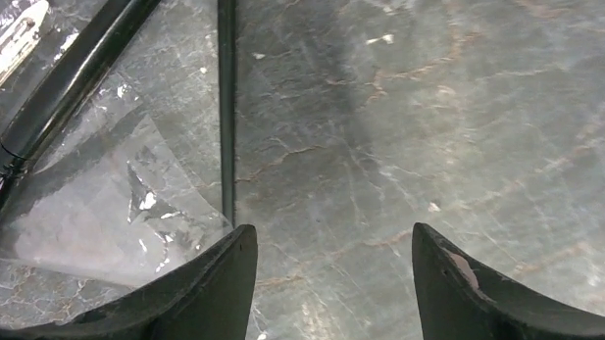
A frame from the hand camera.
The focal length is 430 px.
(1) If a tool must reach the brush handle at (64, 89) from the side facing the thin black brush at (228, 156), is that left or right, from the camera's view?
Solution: right
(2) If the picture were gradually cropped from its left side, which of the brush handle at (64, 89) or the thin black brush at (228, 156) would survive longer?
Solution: the thin black brush
